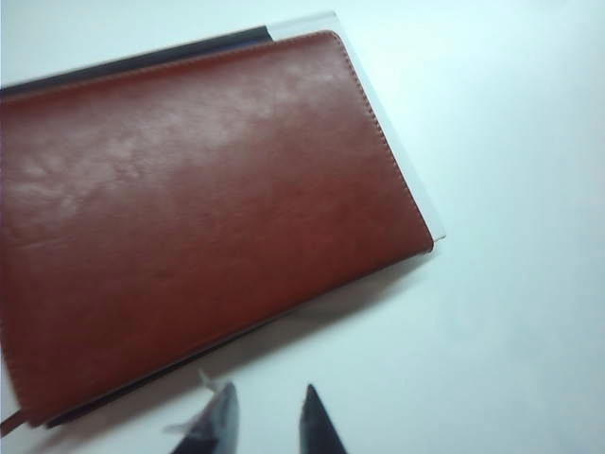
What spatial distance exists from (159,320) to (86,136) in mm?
92

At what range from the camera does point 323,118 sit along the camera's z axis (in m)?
0.24

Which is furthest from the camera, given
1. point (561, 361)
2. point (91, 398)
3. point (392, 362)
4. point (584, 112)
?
point (584, 112)

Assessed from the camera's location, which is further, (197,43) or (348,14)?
(348,14)

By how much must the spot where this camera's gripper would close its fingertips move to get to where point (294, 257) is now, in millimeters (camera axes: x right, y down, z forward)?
(1, -23, 123)

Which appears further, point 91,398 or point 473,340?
point 473,340

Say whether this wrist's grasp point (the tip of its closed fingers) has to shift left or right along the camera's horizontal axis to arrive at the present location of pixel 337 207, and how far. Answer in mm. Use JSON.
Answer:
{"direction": "right", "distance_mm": 23}

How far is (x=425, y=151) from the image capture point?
1.014ft

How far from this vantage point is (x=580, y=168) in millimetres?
345

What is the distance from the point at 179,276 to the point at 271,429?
0.10 meters

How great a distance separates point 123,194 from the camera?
0.20m

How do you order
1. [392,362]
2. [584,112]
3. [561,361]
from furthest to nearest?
[584,112] → [561,361] → [392,362]

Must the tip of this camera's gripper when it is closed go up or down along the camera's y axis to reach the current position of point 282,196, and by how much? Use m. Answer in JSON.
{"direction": "up", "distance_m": 0.055}

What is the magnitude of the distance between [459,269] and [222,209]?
17.1cm

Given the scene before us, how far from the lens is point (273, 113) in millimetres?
231

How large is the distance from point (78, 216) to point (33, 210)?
0.72 inches

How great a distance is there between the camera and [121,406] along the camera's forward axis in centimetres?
22.3

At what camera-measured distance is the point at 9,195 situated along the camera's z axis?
0.19 m

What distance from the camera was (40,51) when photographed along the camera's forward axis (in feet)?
0.82

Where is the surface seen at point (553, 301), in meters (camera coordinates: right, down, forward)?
(0.173, 0.052, 0.308)

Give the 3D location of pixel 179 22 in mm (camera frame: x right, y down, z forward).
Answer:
(-85, -133, 279)

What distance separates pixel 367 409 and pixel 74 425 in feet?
0.52

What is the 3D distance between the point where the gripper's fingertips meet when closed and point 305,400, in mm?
164

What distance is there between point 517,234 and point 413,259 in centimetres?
8.8

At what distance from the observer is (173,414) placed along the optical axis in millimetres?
228

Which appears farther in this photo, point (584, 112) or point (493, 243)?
point (584, 112)

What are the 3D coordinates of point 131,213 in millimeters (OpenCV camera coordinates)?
(-83, -7, 201)
